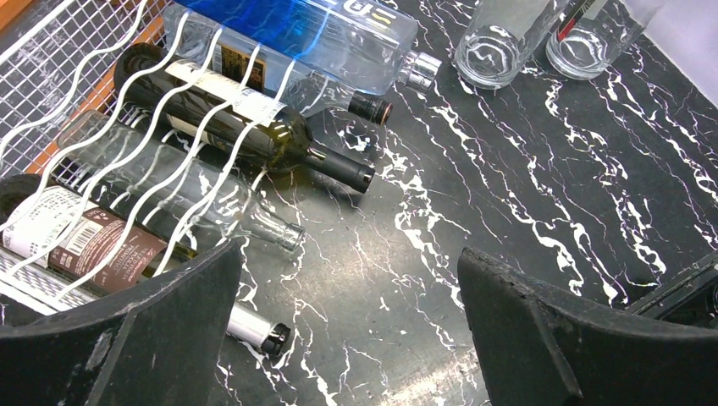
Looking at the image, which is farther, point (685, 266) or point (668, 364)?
point (685, 266)

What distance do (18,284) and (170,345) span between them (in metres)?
0.238

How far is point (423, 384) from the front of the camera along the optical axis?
0.367m

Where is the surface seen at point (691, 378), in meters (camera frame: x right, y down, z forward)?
(0.047, 0.024, 0.050)

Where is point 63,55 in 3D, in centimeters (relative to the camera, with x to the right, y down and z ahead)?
(-28.9, -15.2, 36.2)

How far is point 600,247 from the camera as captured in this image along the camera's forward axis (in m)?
0.442

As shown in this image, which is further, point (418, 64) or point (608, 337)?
point (418, 64)

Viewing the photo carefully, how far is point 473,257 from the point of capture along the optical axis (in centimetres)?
13.2

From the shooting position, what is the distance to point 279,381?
35.5cm

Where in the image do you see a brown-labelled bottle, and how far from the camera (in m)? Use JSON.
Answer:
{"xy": [77, 238], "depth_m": 0.306}

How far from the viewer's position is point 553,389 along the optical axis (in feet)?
0.258

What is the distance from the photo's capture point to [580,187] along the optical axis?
0.471m

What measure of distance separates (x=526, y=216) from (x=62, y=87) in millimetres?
550

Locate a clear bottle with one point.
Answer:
(196, 188)

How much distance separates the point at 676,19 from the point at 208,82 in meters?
0.726

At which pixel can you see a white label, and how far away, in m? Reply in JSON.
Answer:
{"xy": [264, 107], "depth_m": 0.373}

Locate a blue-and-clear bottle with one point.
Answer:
(297,35)

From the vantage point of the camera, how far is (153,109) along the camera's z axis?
0.382 meters

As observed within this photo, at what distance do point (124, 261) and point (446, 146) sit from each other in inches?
14.82

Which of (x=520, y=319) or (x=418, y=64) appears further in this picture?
(x=418, y=64)

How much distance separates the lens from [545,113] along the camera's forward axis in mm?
509
